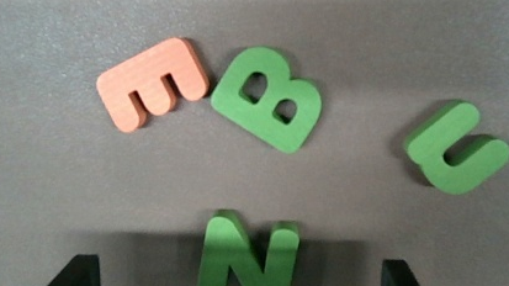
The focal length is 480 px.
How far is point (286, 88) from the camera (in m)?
0.145
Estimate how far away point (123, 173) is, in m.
0.159
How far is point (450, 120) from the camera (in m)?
0.143
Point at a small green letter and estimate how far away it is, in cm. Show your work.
Location: (227, 250)
Endpoints: (202, 256), (293, 274)
Size in the image = sqrt((293 - 202)^2 + (274 - 256)^2) = 93 px
Physical size ≈ 3.0 cm
Depth = focal length * physical size / size in the image = 480 * 3.0 / 93 = 15.5 cm
